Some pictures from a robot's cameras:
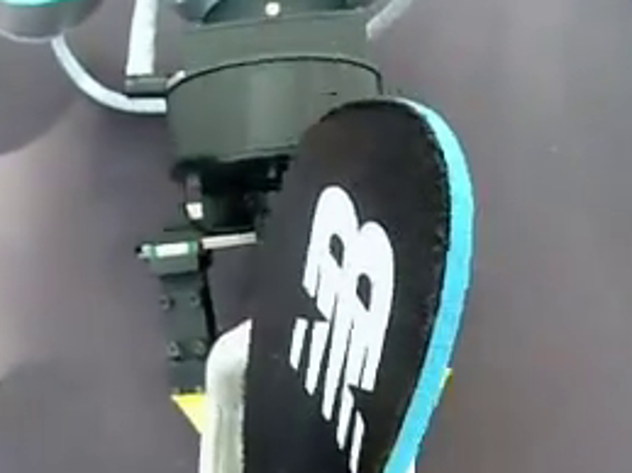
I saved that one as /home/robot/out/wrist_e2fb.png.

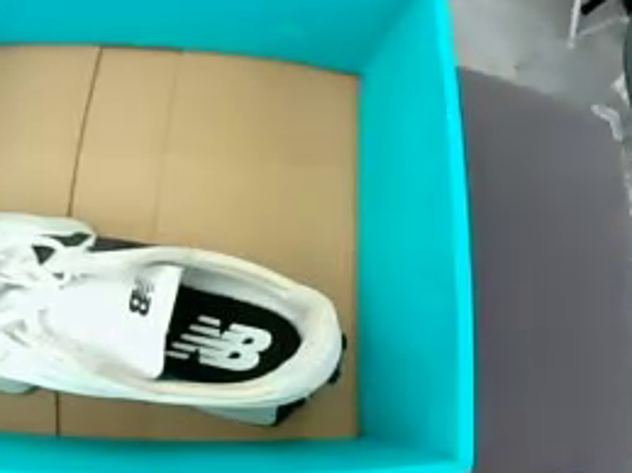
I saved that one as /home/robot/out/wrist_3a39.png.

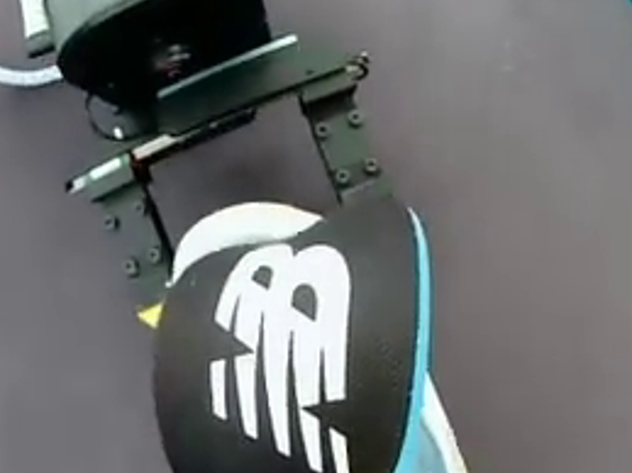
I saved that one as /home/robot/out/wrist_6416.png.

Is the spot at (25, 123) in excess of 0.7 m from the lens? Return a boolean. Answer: False
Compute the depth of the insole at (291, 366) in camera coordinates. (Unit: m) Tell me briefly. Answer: Around 0.117 m.
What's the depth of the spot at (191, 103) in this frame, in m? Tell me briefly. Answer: It's 0.188 m away.
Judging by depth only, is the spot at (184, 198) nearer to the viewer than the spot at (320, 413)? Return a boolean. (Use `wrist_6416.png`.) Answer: False
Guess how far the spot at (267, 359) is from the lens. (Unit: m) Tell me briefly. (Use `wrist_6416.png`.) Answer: It's about 0.121 m away.
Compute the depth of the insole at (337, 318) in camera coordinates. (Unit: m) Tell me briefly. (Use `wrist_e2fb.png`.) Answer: 0.115 m.
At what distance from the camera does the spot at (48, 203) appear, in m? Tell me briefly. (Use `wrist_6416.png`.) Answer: I'd estimate 0.290 m.
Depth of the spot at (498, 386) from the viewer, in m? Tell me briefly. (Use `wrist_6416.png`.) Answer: Somewhere near 0.224 m.
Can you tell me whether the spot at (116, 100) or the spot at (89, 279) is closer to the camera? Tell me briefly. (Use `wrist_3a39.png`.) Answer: That's the spot at (89, 279).
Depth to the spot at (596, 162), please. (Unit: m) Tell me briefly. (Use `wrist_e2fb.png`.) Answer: That's 0.282 m.
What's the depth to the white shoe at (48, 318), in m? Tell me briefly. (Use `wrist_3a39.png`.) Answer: Approximately 0.227 m.
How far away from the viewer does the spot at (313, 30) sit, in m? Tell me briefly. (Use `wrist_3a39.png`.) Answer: Roughly 0.359 m.
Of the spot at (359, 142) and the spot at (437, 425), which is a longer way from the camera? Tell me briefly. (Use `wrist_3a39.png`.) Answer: The spot at (359, 142) sits farther back.
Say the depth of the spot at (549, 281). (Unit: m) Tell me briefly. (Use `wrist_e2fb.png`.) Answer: It's roughly 0.257 m from the lens.
